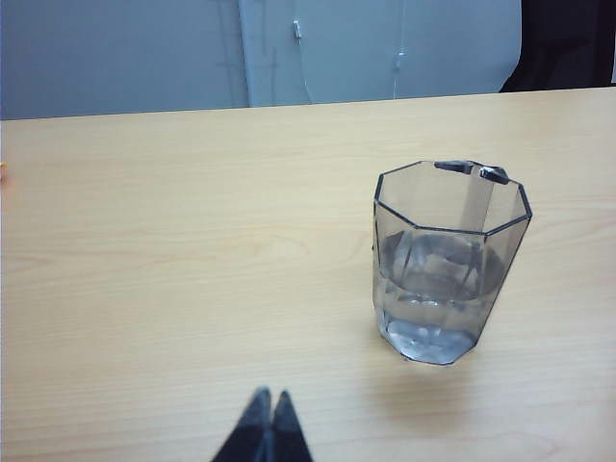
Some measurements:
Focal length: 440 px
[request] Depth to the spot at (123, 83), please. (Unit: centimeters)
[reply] Depth: 169.4 cm.
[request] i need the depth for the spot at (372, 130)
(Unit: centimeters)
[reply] 58.4 cm.
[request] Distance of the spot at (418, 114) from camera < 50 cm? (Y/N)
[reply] N
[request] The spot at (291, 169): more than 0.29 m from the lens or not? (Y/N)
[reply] Y
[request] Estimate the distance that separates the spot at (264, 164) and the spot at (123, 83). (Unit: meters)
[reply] I'd say 1.461 m.
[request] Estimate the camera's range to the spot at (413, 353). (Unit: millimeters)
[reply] Estimated at 260 mm.
